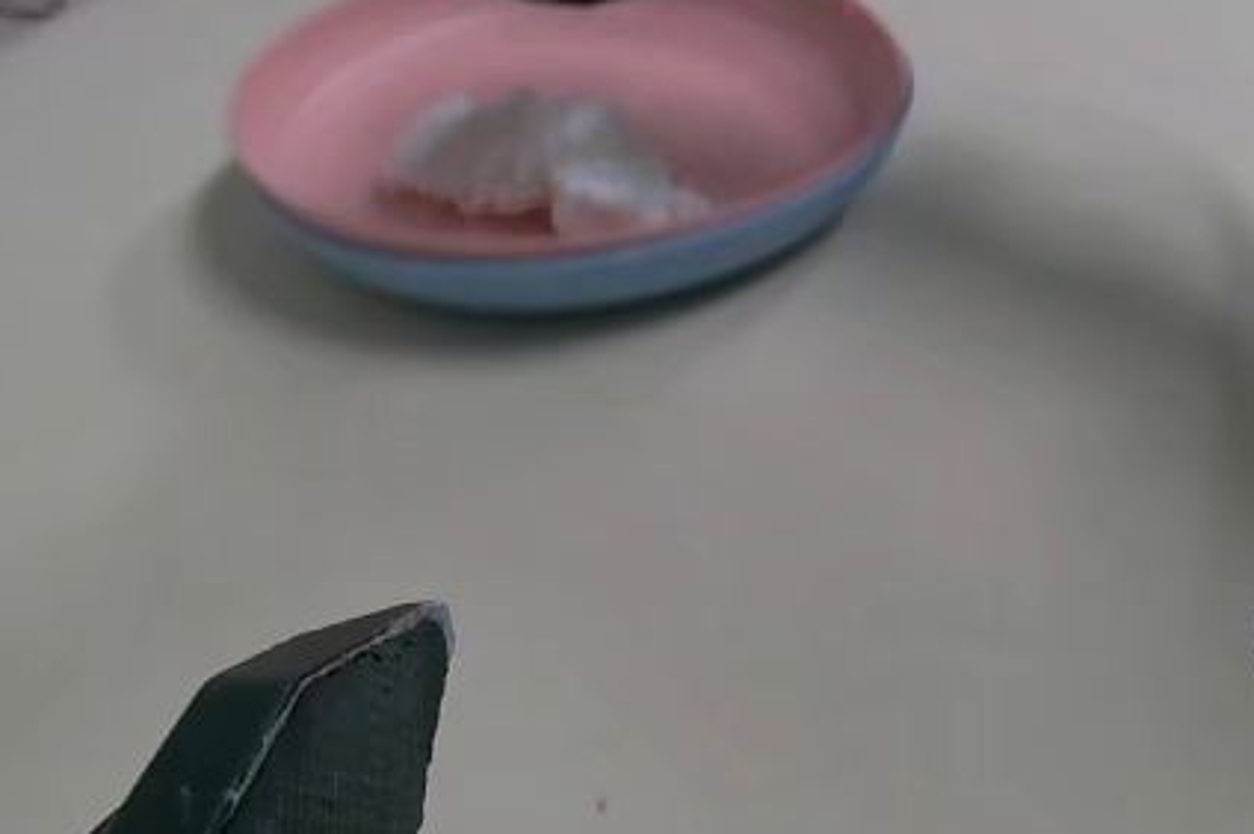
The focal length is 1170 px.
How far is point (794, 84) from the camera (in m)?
0.37
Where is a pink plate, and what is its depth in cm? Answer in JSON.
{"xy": [690, 110], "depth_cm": 36.8}
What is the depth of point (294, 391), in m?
0.28
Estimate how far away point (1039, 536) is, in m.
0.23
